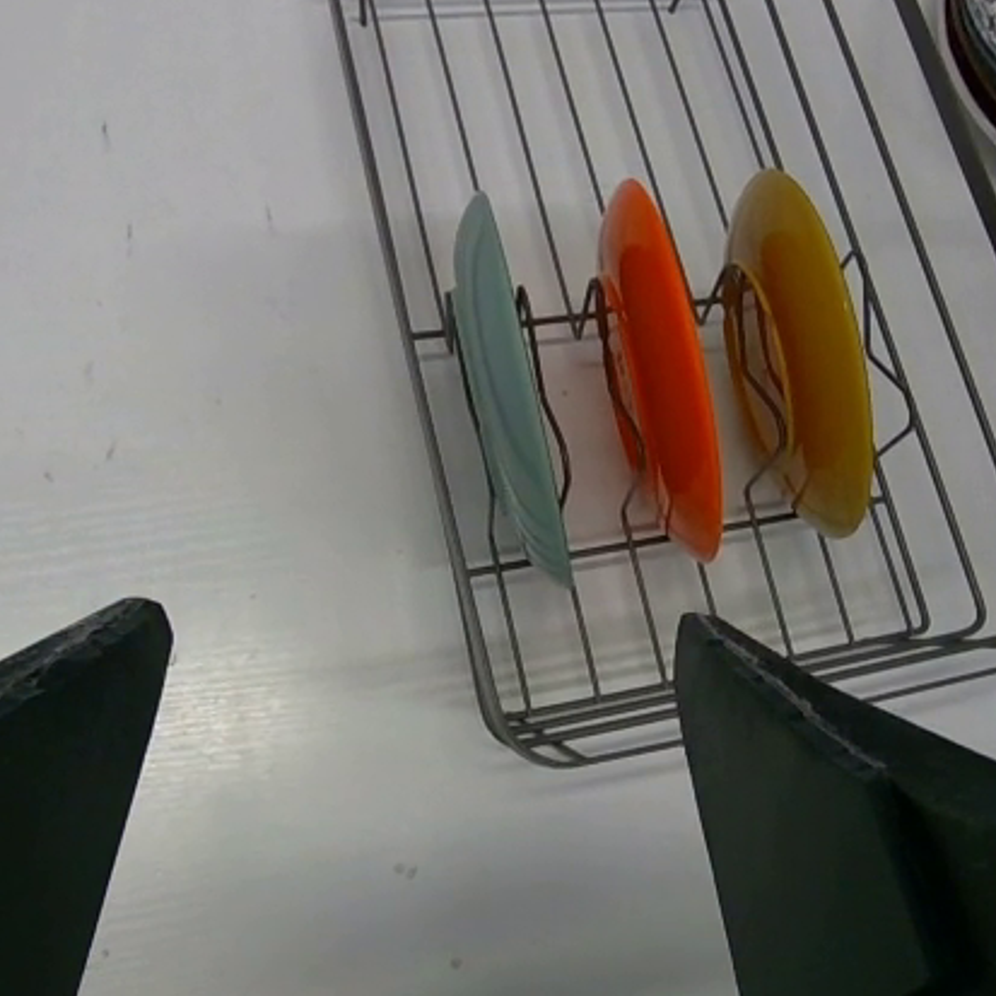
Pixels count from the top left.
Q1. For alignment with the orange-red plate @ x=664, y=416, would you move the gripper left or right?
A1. right

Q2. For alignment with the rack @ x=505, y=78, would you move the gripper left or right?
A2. right

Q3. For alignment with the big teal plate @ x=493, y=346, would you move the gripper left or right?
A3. right

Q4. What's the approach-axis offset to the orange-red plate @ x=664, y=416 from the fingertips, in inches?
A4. 5.8 inches

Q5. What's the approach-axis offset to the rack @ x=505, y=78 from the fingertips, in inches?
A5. 15.8 inches

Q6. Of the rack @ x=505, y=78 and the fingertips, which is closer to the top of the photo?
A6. the rack @ x=505, y=78

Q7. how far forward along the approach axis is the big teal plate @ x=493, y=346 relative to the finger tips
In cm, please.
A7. 15.1 centimeters

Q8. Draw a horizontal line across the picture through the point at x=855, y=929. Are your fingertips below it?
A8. no

